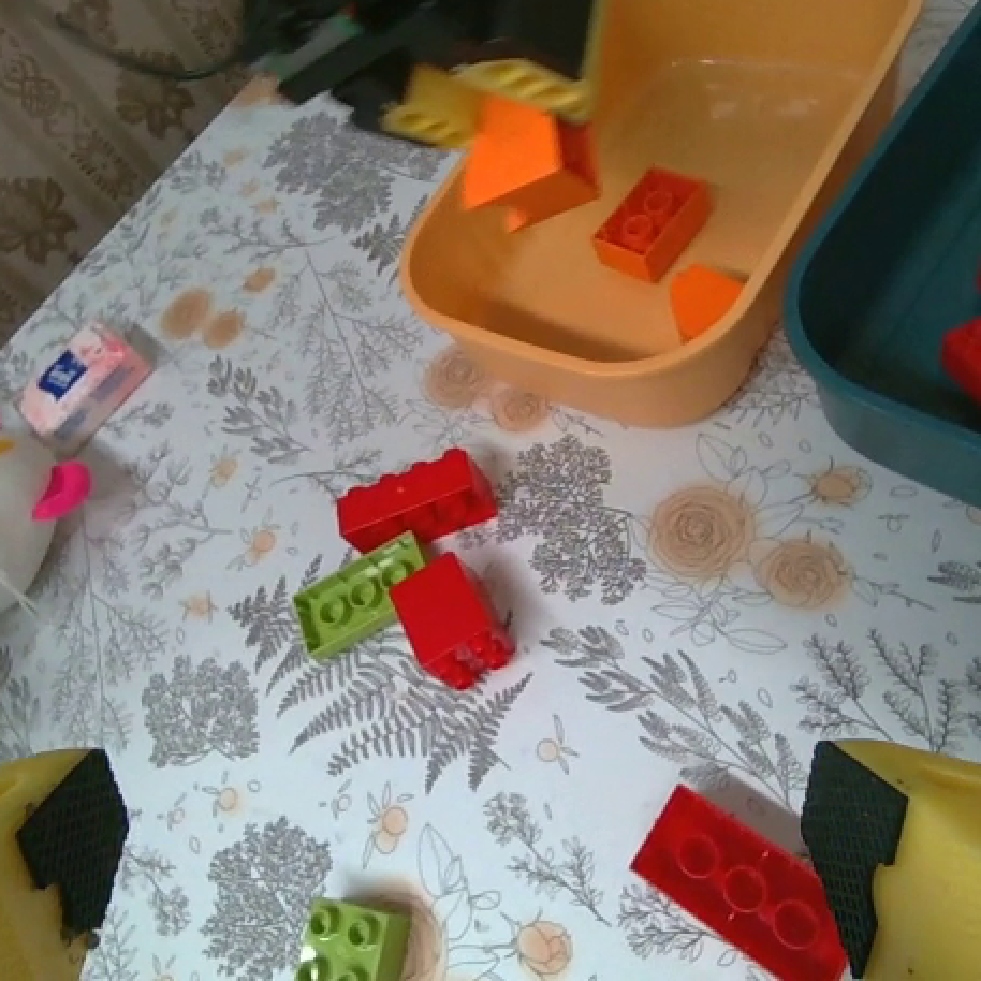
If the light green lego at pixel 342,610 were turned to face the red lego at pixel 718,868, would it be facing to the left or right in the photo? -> right
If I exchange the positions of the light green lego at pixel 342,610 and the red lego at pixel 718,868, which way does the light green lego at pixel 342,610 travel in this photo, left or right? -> right
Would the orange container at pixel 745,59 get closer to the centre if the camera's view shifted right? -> yes
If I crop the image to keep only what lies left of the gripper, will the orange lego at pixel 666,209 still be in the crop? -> no
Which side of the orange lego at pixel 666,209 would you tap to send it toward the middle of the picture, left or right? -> right
